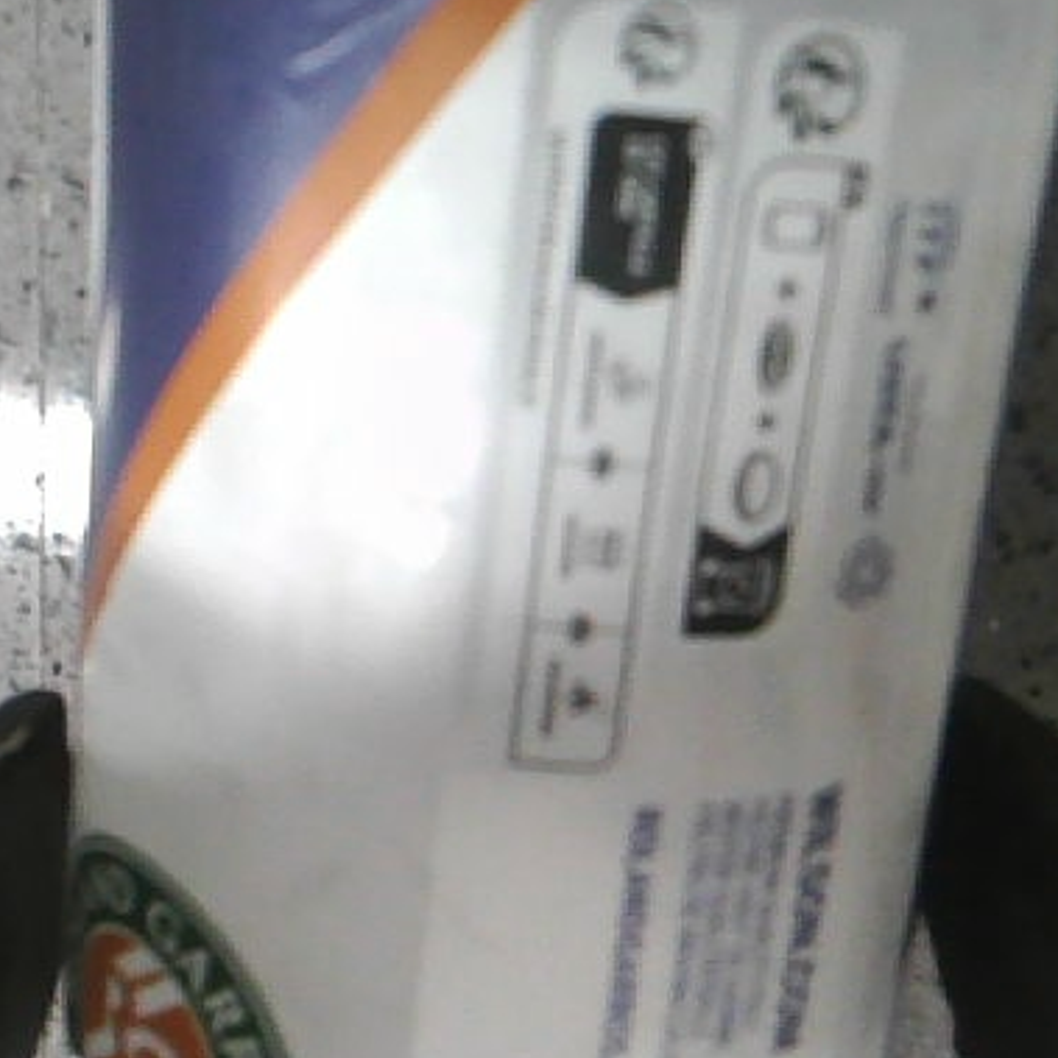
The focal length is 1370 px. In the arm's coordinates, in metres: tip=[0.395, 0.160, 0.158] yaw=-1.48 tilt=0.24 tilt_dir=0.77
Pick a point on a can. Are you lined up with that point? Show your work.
Can: pixel (579, 138)
Spot straight below the gripper: (534, 791)
Error right in the picture ~ 0.008 m
Error up in the picture ~ 0.054 m
Picture right, in the arm's axes = (cos(yaw), sin(yaw)) = (cos(-1.48), sin(-1.48)) = (0.091, -0.996)
Picture up, in the arm's axes = (-sin(yaw), cos(yaw)) = (0.996, 0.091)
Move = error right * picture right + error up * picture up = 0.008 * (0.091, -0.996) + 0.054 * (0.996, 0.091) = (0.055, -0.003) m
New position = tip + move = (0.395, 0.160) + (0.055, -0.003) = (0.450, 0.157) m
Distance to move = sqrt(0.055**2 + (-0.003)**2) = 0.055 m
Lined up (within 0.02 m)? 0.055 >= 0.02, so no
